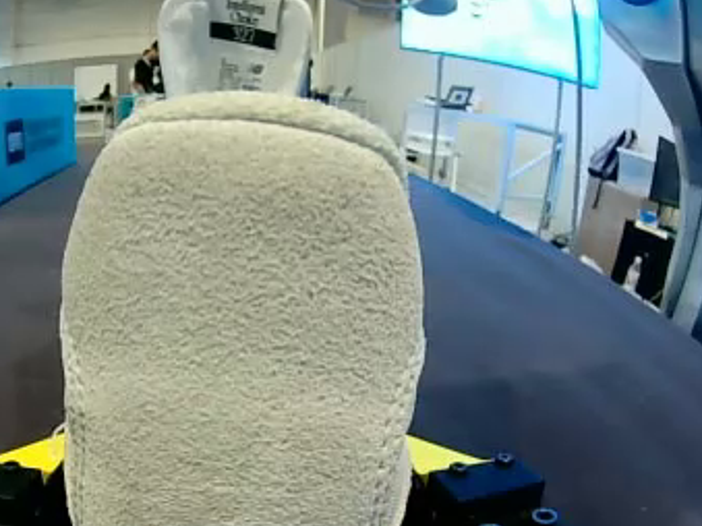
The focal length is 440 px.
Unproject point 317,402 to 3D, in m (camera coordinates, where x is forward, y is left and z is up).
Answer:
(0.062, 0.004, -0.020)

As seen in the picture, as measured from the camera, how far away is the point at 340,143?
6.7 cm

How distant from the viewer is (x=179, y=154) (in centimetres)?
5.9

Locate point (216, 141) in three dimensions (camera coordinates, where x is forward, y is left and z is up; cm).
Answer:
(6.0, 1.9, 1.8)

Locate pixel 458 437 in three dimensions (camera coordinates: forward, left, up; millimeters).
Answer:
(171, -48, -71)

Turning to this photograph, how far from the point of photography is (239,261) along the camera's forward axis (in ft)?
0.198

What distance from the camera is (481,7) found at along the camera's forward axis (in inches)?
68.84

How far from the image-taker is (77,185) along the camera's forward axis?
487 mm

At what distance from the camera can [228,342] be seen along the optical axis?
0.195ft

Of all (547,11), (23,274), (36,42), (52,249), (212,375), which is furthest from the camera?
(36,42)

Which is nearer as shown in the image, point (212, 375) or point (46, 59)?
point (212, 375)

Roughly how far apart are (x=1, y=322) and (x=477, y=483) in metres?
0.242

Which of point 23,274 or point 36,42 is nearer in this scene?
point 23,274

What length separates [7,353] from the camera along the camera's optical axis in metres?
0.161

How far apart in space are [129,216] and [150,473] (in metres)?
0.039

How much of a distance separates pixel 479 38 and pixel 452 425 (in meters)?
2.036

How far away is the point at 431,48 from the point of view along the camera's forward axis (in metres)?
1.831

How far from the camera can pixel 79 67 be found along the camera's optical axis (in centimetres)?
541.0

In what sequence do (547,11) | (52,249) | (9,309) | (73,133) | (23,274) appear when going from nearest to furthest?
1. (9,309)
2. (23,274)
3. (52,249)
4. (73,133)
5. (547,11)

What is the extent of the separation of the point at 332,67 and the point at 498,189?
11.242ft

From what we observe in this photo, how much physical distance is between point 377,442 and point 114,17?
7515 mm

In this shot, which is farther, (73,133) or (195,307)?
(73,133)
